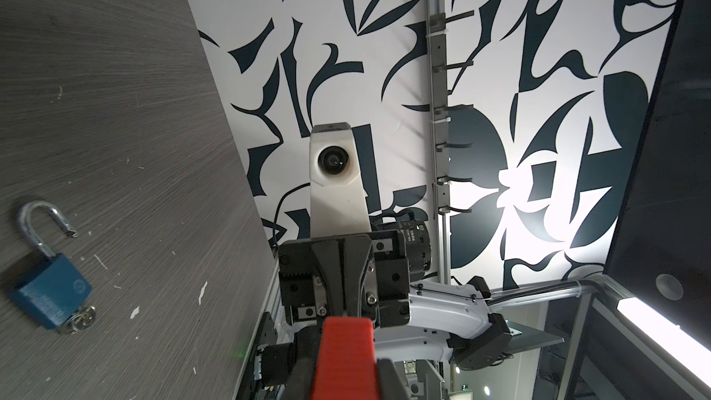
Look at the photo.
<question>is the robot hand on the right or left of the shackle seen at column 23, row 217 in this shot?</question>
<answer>right</answer>
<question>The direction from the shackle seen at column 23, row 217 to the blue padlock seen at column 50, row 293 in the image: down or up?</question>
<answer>down</answer>
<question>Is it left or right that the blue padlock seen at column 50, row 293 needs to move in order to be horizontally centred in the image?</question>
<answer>right</answer>
